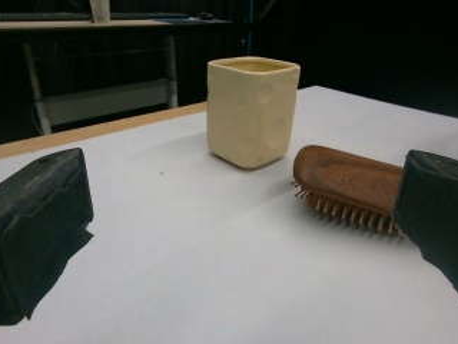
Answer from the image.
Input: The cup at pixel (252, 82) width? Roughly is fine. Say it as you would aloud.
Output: nine centimetres
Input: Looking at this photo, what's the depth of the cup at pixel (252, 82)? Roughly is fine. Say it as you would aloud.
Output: thirty centimetres
